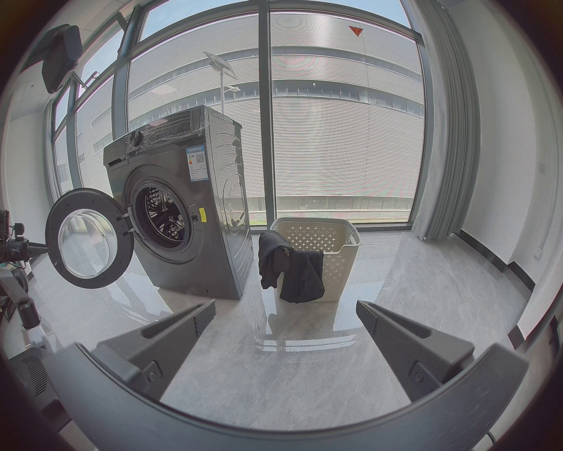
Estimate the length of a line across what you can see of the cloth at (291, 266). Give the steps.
Real span ≈ 24.5 cm
Opposite edges: (258, 266), (322, 266)
Span in the image = 322 - 258 = 64 px
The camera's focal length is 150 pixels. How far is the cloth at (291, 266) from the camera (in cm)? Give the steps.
Distance = focal length * real span / span in the image = 150 * 24.5 / 64 = 57.4 cm
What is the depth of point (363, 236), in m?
1.281
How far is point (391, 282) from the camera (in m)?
0.772
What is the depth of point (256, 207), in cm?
127.2
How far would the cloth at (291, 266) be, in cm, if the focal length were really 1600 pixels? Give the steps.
Distance = focal length * real span / span in the image = 1600 * 24.5 / 64 = 612.5 cm
